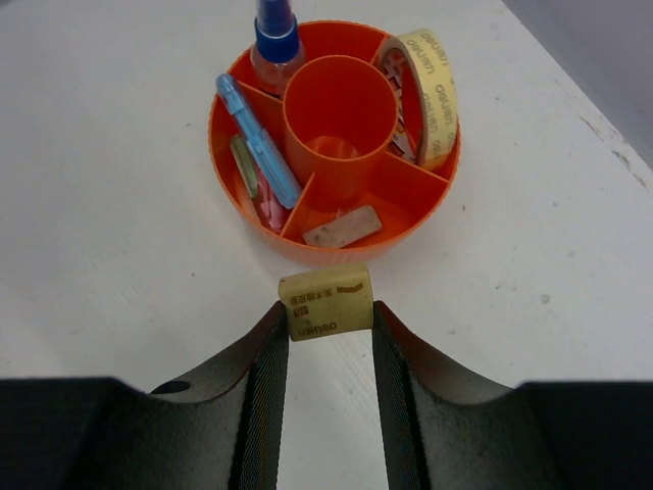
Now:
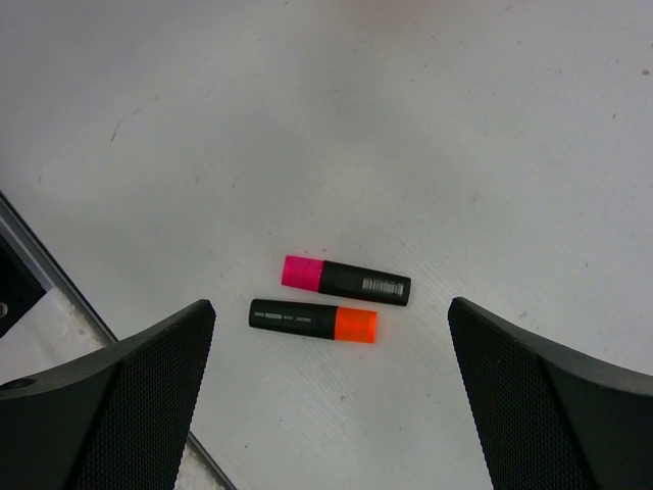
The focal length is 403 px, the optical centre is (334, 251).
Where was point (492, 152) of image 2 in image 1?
out of view
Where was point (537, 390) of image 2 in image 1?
on the gripper
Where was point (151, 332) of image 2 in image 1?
on the gripper
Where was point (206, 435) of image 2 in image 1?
out of view
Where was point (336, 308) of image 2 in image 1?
out of view
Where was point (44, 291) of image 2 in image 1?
out of view
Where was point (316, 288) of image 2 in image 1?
out of view
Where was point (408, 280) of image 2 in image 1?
out of view
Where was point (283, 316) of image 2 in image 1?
out of view
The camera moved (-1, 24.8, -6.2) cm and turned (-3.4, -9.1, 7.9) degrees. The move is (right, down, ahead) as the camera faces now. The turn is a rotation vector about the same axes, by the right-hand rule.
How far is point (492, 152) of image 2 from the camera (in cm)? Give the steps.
Match in image 1: out of view, so can't triangulate
Depth by eye ≈ 34.1 cm
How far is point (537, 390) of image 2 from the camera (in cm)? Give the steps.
Match in image 1: it moves with the camera, so can't triangulate
Depth by eye ≈ 8.6 cm
